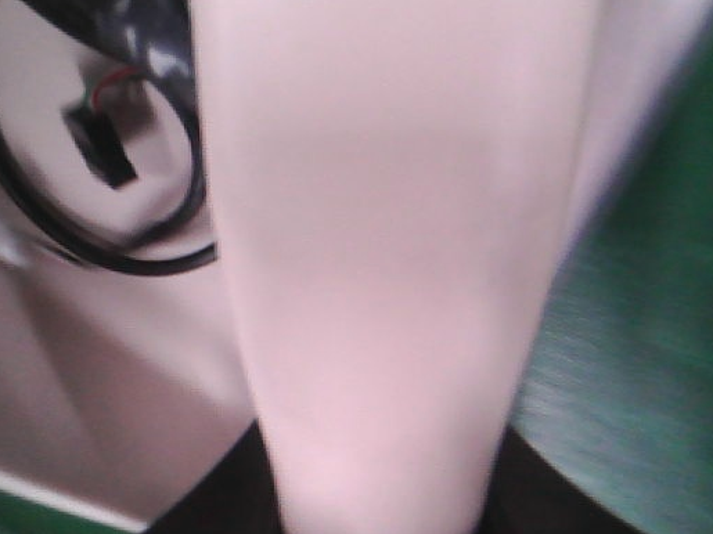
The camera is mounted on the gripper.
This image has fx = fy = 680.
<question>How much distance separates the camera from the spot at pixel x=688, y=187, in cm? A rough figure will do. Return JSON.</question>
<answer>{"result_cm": 14}</answer>
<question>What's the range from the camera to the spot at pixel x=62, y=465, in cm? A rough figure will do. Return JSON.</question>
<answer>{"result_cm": 20}</answer>
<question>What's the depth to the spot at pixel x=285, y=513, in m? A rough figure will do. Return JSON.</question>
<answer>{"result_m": 0.08}</answer>
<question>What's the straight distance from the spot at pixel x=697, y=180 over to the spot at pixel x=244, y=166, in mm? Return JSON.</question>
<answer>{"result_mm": 110}</answer>
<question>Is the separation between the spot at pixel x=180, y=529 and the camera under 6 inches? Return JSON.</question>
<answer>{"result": true}</answer>
